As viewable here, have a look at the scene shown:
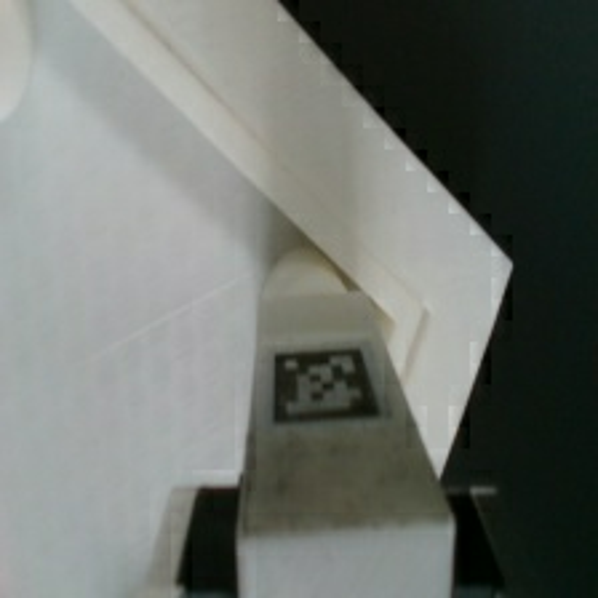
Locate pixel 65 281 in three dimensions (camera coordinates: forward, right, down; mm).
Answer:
(142, -80, -2)

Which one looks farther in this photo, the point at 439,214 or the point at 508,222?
the point at 508,222

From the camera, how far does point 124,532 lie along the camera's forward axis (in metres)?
0.158

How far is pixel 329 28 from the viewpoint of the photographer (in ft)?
0.461

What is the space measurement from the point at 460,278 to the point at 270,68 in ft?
0.223

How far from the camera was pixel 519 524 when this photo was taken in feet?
0.590

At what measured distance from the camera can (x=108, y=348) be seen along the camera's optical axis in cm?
14.7

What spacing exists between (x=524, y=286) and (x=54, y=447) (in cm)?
17.7

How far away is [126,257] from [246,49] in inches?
2.42

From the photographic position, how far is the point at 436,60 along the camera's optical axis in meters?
0.147

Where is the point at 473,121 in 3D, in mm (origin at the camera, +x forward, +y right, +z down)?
(151, 61, -35)

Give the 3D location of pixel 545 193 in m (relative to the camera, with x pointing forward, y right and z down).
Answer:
(0.159, 0.091, -0.021)

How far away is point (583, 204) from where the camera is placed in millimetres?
162

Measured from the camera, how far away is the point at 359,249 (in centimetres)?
12.6

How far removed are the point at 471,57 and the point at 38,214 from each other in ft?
0.487

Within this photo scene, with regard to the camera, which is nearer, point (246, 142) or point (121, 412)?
point (246, 142)

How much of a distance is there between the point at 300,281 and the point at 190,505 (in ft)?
0.222

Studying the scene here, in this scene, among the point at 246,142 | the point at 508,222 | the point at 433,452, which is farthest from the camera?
the point at 508,222

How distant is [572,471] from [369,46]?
13.3 cm

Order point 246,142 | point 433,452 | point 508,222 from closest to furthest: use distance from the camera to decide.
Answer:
point 246,142 → point 433,452 → point 508,222

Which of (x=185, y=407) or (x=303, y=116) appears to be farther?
(x=185, y=407)

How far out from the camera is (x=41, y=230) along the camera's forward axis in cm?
13.8

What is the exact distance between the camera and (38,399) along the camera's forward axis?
0.481 ft
